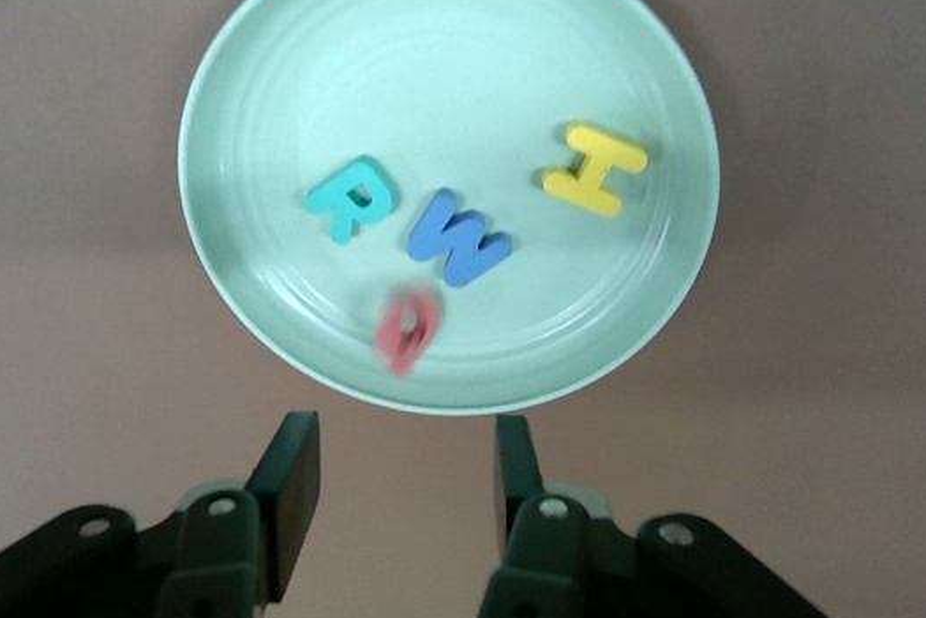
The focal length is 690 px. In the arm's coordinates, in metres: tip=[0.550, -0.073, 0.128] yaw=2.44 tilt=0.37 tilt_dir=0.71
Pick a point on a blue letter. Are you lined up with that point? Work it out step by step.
Blue letter: at (457, 239)
Where the gripper would land: (440, 231)
Gap right in the image ≈ 0.007 m
Gap up in the image ≈ -0.003 m
Image right, in the arm's axes = (cos(yaw), sin(yaw)) = (cos(2.44), sin(2.44)) = (-0.764, 0.645)
Image up, in the arm's axes = (-sin(yaw), cos(yaw)) = (-0.645, -0.764)
Move = gap right × image right + gap up × image up = 0.007 × (-0.764, 0.645) + (-0.003) × (-0.645, -0.764) = (-0.003, 0.007) m
Target = tip + move = (0.550, -0.073) + (-0.003, 0.007) = (0.547, -0.066) m
Distance to move = √((-0.003)² + 0.007²) = 0.008 m
Lined up (within 0.02 m)? 0.008 < 0.02, so yes
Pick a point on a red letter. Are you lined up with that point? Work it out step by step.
Red letter: at (410, 331)
Where the gripper would land: (440, 231)
Gap right in the image ≈ -0.014 m
Gap up in the image ≈ -0.050 m
Image right, in the arm's axes = (cos(yaw), sin(yaw)) = (cos(2.44), sin(2.44)) = (-0.764, 0.645)
Image up, in the arm's axes = (-sin(yaw), cos(yaw)) = (-0.645, -0.764)
Move = gap right × image right + gap up × image up = -0.014 × (-0.764, 0.645) + (-0.050) × (-0.645, -0.764) = (0.043, 0.029) m
Target = tip + move = (0.550, -0.073) + (0.043, 0.029) = (0.593, -0.044) m
Distance to move = √(0.043² + 0.029²) = 0.052 m
Lined up (within 0.02 m)? 0.052 ≥ 0.02, so no
